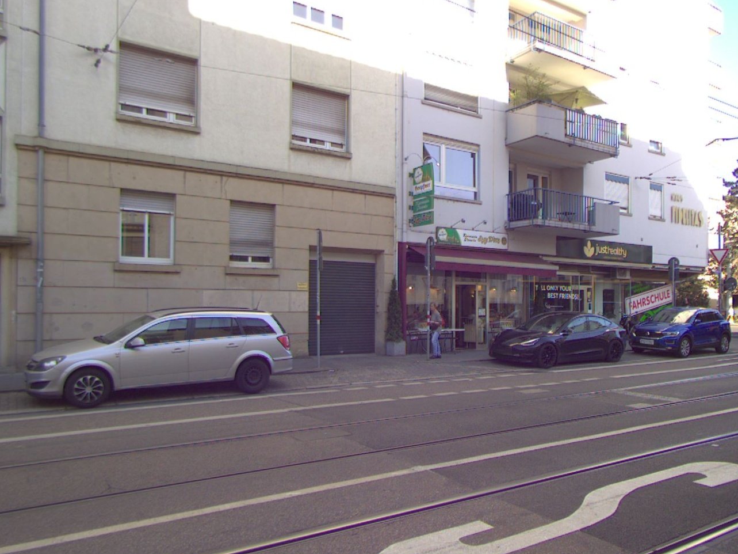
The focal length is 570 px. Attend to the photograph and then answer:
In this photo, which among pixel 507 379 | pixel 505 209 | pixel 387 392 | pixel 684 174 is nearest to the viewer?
pixel 387 392

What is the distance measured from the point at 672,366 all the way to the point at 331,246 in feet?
30.8

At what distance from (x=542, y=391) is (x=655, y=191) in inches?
717

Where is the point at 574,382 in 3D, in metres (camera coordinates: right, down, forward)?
(3.93, 1.92, 10.50)

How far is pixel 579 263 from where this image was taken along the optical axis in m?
23.0

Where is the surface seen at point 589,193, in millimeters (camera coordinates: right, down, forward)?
(8625, -3119, 21627)

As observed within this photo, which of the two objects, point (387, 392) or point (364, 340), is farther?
point (364, 340)

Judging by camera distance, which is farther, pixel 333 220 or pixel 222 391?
pixel 333 220

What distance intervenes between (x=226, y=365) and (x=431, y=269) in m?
9.60

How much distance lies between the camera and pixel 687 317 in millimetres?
17946

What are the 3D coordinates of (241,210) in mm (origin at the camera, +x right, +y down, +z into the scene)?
(-3239, -1628, 14864)

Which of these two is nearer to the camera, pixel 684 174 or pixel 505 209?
pixel 505 209

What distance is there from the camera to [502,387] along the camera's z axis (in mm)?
10010

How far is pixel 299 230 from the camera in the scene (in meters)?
15.5

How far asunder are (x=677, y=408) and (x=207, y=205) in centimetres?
1111

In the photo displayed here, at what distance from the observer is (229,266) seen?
1440cm

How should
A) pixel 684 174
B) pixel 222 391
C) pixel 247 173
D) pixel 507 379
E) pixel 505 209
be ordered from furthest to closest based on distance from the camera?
pixel 684 174 > pixel 505 209 > pixel 247 173 > pixel 507 379 > pixel 222 391

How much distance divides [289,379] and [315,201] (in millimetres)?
5695

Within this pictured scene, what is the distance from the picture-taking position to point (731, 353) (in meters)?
16.3

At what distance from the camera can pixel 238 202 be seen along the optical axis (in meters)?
14.8

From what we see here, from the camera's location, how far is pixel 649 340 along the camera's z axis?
1778 cm

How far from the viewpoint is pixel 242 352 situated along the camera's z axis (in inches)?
419

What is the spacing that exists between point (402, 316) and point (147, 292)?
705cm
